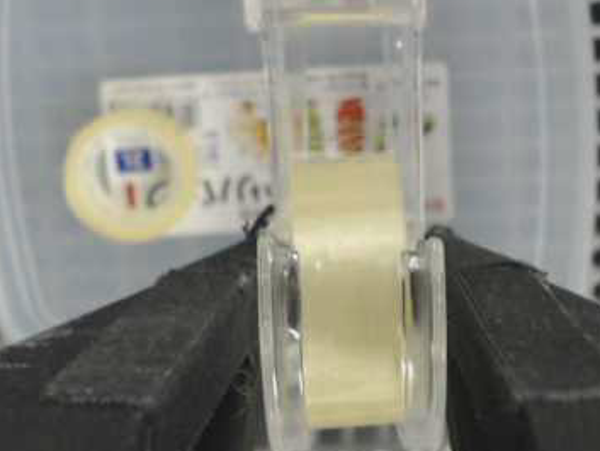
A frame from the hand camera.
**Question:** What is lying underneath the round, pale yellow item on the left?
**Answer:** A white card or packet with colourful printing is partly under it.

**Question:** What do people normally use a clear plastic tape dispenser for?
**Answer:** Holding and cutting sticky tape.

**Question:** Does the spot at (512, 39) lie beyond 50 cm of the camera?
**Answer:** no

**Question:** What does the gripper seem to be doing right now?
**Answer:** It seems to be holding a clear tape dispenser between its black fingers, either picking it up or putting it down.

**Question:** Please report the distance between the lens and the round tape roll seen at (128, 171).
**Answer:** approximately 36.2 cm

